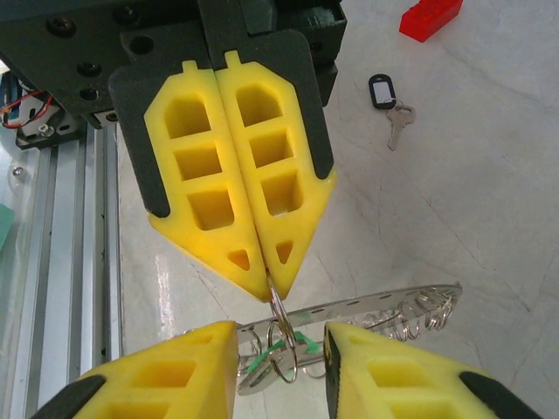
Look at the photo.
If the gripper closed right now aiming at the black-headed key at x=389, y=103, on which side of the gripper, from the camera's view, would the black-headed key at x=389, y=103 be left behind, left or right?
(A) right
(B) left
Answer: (A)
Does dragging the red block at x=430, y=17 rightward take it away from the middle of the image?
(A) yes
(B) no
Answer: (A)
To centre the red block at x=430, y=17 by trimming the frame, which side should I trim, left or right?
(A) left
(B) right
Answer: (A)
